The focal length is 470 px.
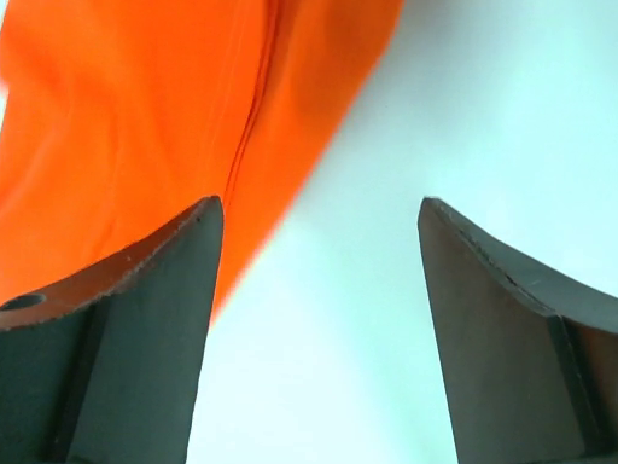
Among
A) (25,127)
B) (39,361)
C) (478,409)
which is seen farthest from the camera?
(25,127)

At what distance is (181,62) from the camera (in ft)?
0.83

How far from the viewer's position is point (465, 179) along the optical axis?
0.23 metres

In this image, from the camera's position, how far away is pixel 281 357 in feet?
0.95

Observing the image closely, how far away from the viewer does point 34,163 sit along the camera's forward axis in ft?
0.96

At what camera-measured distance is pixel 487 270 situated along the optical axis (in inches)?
3.60

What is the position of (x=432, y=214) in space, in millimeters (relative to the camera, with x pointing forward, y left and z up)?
(131, -35, 4)

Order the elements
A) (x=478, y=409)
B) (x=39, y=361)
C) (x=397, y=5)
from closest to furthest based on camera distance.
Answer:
1. (x=39, y=361)
2. (x=478, y=409)
3. (x=397, y=5)

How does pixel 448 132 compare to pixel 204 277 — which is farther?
pixel 448 132

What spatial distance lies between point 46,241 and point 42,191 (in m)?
0.04

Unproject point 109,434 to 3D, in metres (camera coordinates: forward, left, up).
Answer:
(0.080, 0.034, -0.035)

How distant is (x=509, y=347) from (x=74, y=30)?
278 mm

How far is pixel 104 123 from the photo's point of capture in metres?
0.27

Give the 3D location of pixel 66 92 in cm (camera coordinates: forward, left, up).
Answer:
(27.0, 14.3, 8.2)

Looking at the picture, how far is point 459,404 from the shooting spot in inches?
4.33

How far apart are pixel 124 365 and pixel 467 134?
0.19 meters

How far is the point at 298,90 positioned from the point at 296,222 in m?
0.07

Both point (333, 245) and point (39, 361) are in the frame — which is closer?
point (39, 361)

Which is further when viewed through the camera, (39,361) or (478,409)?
(478,409)

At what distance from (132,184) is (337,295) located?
13.6 cm

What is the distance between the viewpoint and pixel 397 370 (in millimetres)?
263

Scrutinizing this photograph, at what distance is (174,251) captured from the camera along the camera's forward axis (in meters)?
0.10

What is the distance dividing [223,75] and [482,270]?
194 mm
